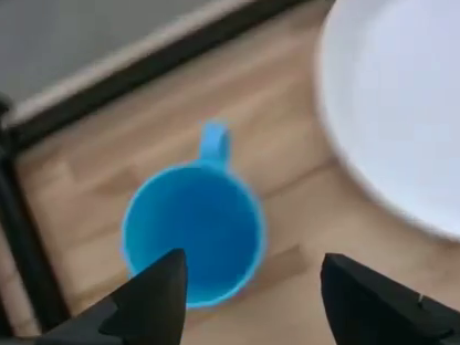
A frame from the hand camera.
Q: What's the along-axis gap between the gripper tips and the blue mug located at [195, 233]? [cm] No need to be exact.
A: 17 centimeters along the approach axis.
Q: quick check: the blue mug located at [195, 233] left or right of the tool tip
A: That's left.
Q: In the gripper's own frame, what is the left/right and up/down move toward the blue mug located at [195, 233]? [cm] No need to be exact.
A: Go 3 centimeters left and 7 centimeters down.
